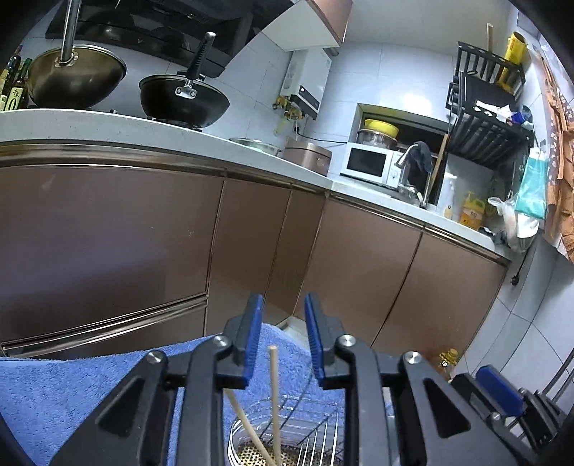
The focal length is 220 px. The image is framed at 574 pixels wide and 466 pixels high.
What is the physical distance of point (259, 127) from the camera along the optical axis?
1223mm

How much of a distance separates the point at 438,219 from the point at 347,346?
87.0 centimetres

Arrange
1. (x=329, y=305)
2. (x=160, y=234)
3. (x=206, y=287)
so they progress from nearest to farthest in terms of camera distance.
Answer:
1. (x=160, y=234)
2. (x=206, y=287)
3. (x=329, y=305)

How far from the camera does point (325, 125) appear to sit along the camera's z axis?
147.6 cm

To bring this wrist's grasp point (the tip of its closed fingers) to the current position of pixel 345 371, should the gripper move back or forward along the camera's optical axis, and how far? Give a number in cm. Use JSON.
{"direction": "back", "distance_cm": 6.5}

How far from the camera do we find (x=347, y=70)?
130.5 centimetres

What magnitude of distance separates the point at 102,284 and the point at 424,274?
3.338 feet

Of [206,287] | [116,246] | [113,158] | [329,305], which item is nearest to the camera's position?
[113,158]

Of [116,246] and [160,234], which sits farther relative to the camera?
[160,234]

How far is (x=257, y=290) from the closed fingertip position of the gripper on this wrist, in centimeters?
65.5

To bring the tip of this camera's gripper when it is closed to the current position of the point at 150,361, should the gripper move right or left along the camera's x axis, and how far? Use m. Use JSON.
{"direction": "left", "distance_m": 0.049}

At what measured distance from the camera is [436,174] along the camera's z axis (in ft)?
3.561

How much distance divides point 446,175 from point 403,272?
800 millimetres

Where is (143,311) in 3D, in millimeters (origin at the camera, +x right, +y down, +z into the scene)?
(-302, 151, 389)

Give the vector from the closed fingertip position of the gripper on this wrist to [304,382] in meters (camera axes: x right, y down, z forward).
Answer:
(0.033, 0.193, 0.171)

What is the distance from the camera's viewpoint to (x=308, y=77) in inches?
45.40

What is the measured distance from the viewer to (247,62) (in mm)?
919

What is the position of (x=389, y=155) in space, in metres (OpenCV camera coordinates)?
(0.682, -0.552, 1.225)

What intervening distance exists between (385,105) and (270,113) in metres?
0.826

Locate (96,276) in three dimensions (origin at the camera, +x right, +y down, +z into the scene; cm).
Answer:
(-33.0, 6.3, 28.0)

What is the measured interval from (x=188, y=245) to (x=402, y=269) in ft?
2.607

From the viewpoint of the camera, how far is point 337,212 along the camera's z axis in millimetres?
953

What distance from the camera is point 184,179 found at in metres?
0.382

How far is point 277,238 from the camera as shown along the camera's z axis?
2.459 feet

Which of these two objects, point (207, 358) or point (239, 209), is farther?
point (239, 209)

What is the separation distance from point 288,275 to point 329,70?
165.2 cm

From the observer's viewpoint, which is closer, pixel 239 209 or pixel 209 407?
pixel 209 407
